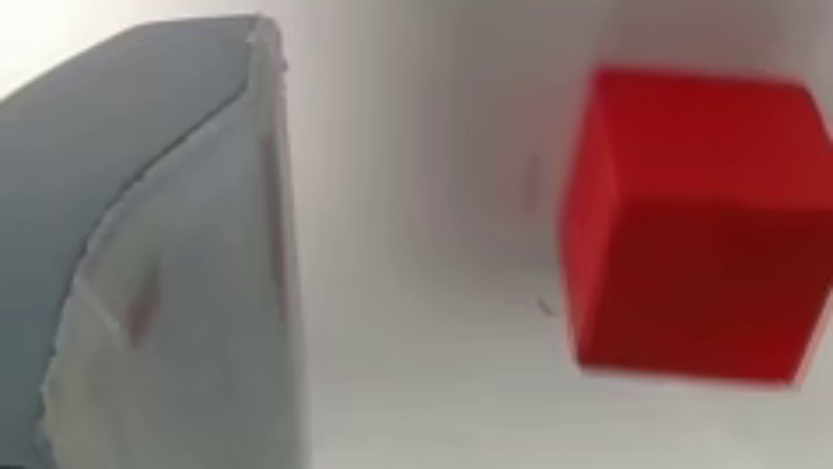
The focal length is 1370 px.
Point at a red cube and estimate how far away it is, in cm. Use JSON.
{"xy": [712, 197], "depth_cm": 22.0}
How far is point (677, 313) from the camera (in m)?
0.232
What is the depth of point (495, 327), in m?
0.288
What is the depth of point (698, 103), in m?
0.241
